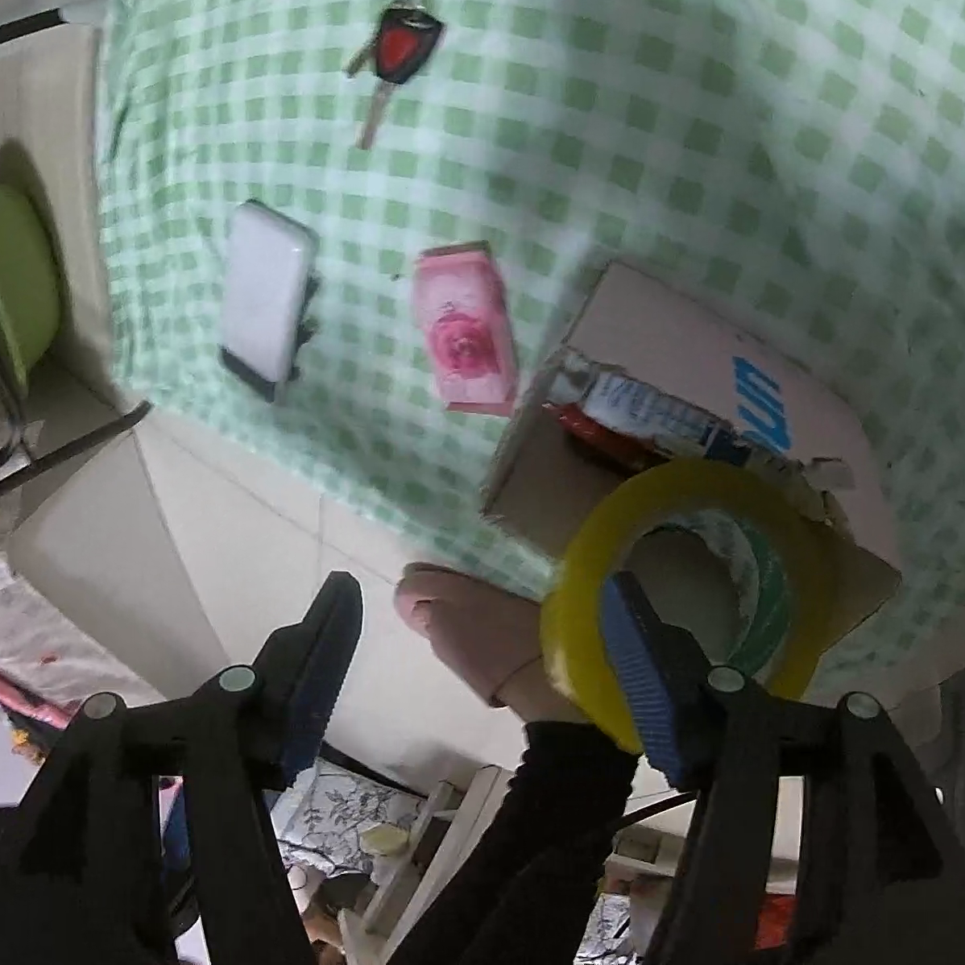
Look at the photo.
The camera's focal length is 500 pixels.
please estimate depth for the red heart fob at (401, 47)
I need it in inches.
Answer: around 6.5 inches
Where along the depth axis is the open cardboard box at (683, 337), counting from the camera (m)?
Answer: around 0.167 metres
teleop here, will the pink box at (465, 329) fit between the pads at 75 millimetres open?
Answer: yes
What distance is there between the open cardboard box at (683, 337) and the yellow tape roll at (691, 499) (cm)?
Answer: around 5.9 centimetres
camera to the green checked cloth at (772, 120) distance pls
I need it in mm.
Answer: around 131 millimetres
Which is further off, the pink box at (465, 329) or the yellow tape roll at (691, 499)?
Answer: the pink box
